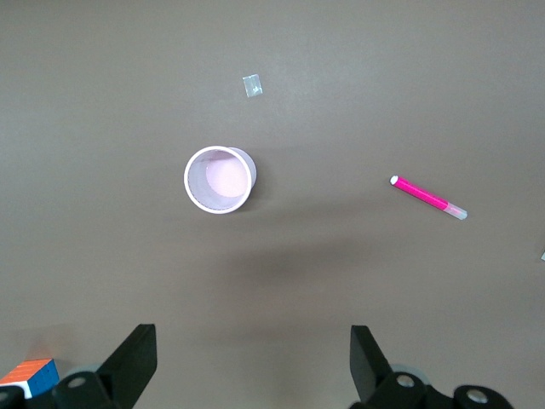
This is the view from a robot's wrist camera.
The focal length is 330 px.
Question: Would sliding the pink marker @ x=428, y=197 rightward in the image start closing the horizontal gap to the pink cup @ x=220, y=180?
Answer: no

Question: With the origin at the pink cup @ x=220, y=180 and x increasing to the left in the image, is the pink marker @ x=428, y=197's x coordinate positive or negative?
Answer: negative

